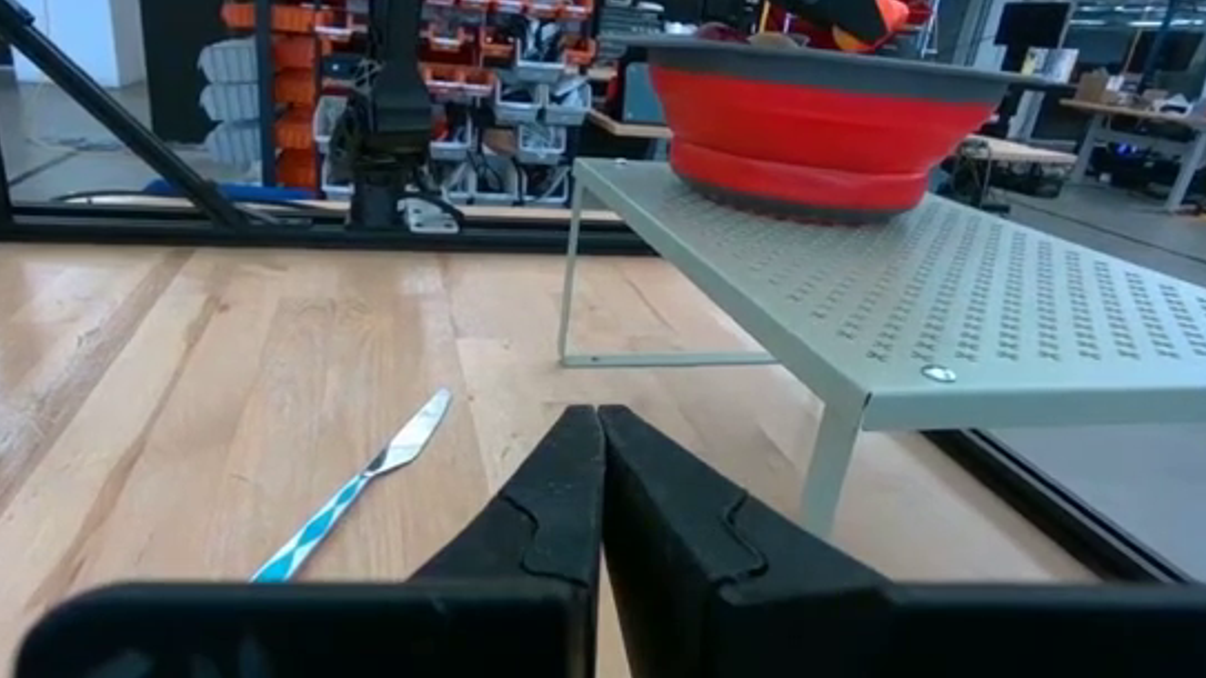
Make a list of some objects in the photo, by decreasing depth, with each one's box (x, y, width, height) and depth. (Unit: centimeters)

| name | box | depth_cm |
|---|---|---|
| black monitor | [995, 2, 78, 47] | 493.8 |
| grey storage bin | [204, 120, 56, 47] | 283.1 |
| grey storage bin | [200, 82, 60, 40] | 276.6 |
| orange storage bin | [275, 71, 43, 33] | 273.1 |
| grey storage bin | [198, 38, 60, 44] | 270.9 |
| orange storage bin | [273, 36, 42, 35] | 266.1 |
| grey storage bin | [515, 124, 51, 40] | 245.0 |
| grey storage bin | [493, 78, 51, 46] | 239.4 |
| grey storage bin | [542, 80, 51, 47] | 239.2 |
| blue and white knife | [253, 387, 198, 195] | 41.5 |

